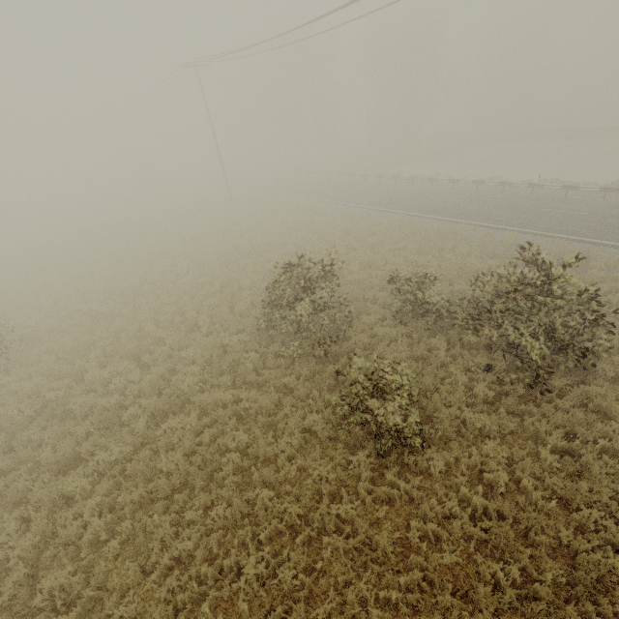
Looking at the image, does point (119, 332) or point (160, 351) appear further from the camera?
point (119, 332)

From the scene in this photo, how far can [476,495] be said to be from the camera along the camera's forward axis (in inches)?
241

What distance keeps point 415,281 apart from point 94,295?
16605 mm

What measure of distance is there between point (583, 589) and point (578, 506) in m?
1.69

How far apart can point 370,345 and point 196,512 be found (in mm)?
6646

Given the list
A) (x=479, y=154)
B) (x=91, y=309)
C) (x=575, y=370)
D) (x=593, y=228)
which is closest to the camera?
(x=575, y=370)

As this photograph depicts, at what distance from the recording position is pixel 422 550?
18.6 feet

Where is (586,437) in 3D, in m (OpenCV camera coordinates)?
(6.41, 2.96, 7.16)

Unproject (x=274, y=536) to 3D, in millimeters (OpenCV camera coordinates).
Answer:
(-716, 4603, 6281)

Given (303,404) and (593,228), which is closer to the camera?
(303,404)

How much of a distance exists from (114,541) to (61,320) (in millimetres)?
13127

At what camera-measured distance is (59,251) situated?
1014 inches

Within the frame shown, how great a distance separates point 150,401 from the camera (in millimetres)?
9203

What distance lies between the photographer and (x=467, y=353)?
9562 mm

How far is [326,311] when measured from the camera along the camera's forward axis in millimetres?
10492

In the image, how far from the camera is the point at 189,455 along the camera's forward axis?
320 inches

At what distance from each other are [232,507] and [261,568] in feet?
4.65

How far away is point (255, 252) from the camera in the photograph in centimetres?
1980

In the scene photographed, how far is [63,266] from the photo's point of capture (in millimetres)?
20828

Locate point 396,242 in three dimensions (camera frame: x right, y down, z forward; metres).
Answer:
(5.04, -3.92, 18.03)

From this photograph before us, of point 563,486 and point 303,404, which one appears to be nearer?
point 563,486

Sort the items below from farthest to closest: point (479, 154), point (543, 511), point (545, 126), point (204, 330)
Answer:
1. point (545, 126)
2. point (479, 154)
3. point (204, 330)
4. point (543, 511)
